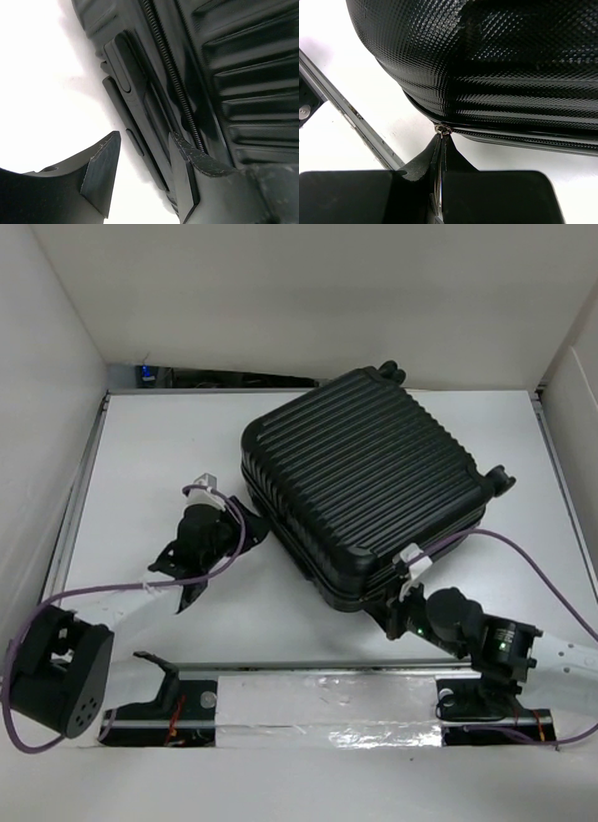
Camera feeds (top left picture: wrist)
Work out how far left or right the zip track @ x=173, y=81 is from the claw. Report lengths in cm.
right by 2.3

How far sideways must you move the gripper to be aligned with the raised bar @ x=135, y=107 in cm?
left by 0.7

Would the hand remain short of the raised bar @ x=135, y=107 following a 4 cm forward move along its axis? Yes or no?
no

